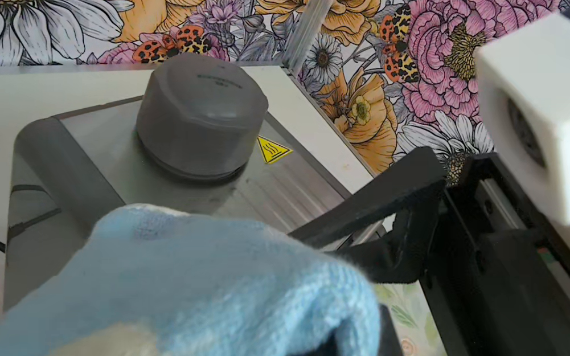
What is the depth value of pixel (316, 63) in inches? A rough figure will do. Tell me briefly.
39 inches or so.
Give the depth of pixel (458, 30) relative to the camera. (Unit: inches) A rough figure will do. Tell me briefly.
Looks like 26 inches.
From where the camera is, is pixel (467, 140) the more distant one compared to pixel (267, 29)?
No.
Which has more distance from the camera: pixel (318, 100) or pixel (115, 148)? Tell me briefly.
Pixel (318, 100) is the more distant one.
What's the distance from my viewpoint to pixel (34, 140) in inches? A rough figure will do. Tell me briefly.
10 inches, roughly.
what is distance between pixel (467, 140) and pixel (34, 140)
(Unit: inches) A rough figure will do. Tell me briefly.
Best guess: 27 inches.
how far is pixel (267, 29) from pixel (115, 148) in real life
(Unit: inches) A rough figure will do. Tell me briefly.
About 28 inches.
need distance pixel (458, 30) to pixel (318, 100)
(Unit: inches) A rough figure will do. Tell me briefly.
Roughly 17 inches.
